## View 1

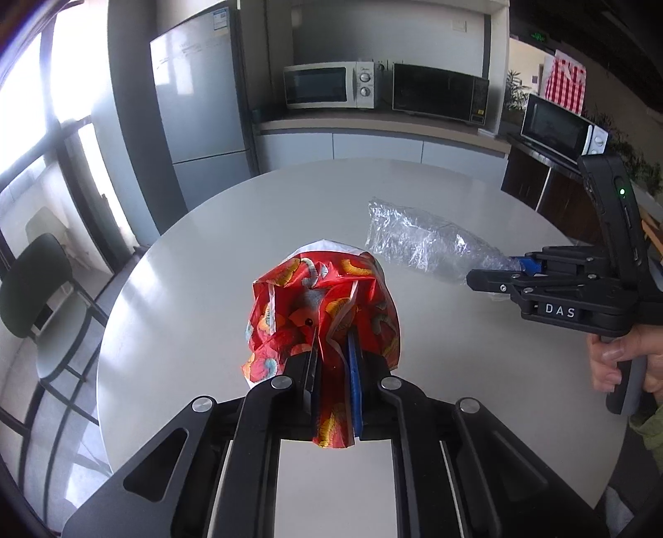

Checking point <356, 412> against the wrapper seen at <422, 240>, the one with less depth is point <356, 412>.
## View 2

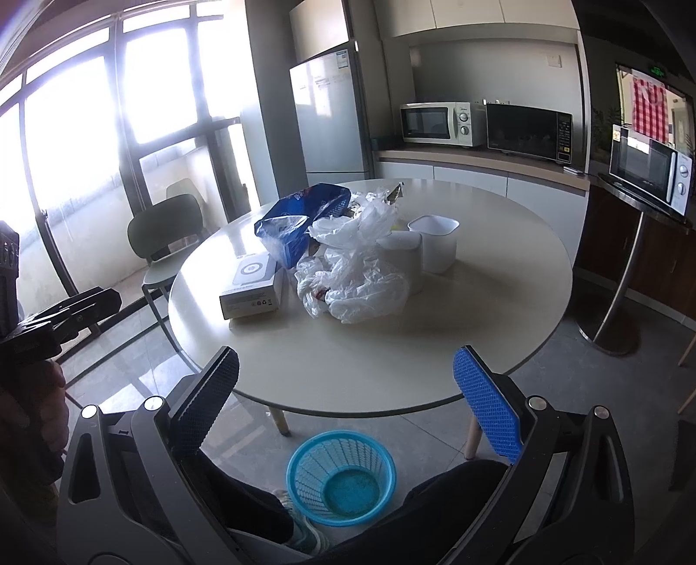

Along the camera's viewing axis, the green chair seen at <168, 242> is 57.2 inches out.
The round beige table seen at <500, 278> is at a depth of 13.1 inches.
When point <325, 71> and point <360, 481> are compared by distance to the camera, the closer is point <360, 481>.
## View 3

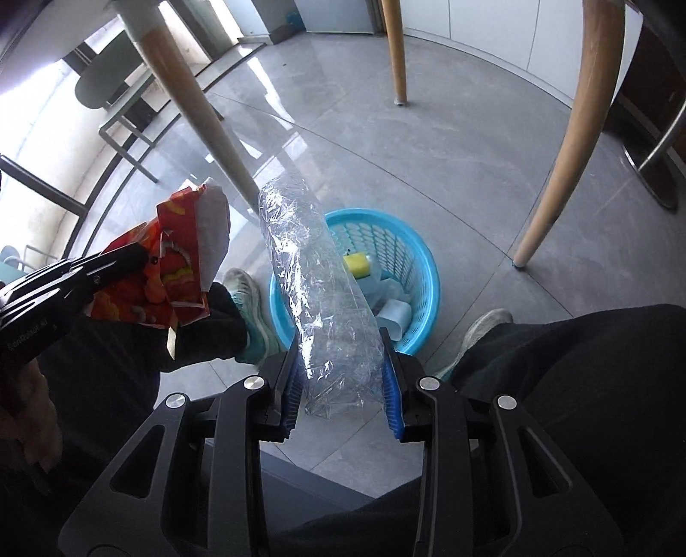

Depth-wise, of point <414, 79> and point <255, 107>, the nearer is point <414, 79>.
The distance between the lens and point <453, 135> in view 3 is 28.3 inches.
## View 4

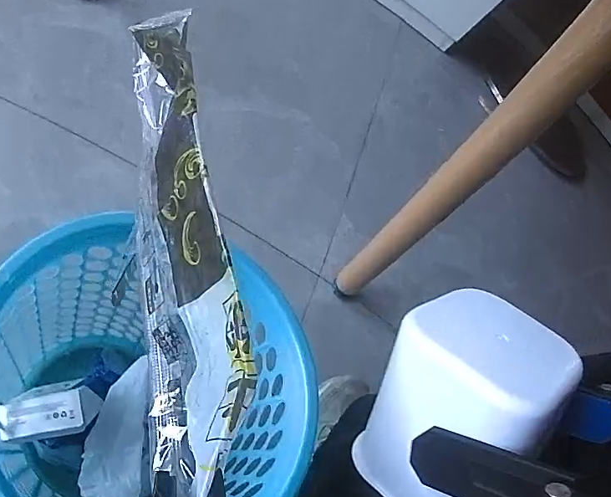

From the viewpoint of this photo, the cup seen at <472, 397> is 5.2 inches away.
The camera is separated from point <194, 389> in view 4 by 4.4 inches.
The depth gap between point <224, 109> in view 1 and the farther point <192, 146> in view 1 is 6.2 inches.
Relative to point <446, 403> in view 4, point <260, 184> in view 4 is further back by 25.6 inches.
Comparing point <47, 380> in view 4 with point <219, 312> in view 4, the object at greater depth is point <47, 380> in view 4.
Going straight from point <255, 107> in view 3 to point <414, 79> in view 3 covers 28.2 inches.
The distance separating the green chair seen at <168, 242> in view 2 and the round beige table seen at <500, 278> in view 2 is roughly 70.6 inches.
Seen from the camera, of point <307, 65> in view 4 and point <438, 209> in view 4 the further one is point <307, 65> in view 4.
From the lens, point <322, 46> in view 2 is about 54.0 inches away.
